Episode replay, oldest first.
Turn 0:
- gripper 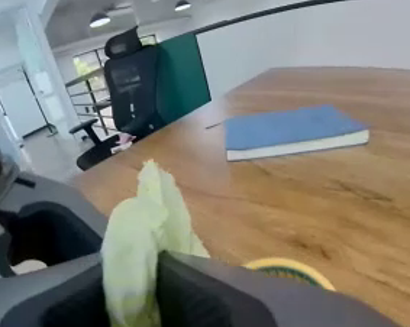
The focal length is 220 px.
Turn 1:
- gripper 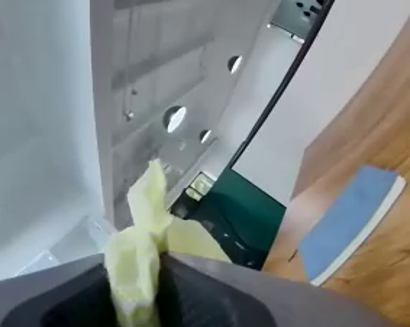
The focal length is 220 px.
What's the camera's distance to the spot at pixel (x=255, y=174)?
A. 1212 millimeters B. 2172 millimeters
A.
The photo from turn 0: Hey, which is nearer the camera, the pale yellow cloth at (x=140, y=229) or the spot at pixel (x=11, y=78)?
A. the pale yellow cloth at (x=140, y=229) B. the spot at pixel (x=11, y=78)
A.
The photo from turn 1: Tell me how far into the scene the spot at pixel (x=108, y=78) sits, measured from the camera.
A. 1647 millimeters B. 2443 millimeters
A.
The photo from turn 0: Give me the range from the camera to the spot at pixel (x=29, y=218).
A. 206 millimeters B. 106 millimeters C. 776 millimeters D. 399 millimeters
B.
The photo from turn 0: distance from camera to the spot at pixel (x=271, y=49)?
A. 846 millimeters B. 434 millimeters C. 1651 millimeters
A.
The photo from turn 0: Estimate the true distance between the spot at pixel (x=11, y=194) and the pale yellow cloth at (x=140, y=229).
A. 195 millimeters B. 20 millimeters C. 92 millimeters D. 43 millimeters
C.
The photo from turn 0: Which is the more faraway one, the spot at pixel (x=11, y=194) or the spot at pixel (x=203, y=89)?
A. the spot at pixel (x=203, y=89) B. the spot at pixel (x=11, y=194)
A.
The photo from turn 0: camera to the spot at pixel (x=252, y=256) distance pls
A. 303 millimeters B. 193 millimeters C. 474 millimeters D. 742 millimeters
B.
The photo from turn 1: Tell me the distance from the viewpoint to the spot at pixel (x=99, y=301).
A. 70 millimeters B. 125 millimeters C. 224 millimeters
A.
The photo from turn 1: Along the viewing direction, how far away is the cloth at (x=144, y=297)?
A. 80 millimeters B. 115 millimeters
A.
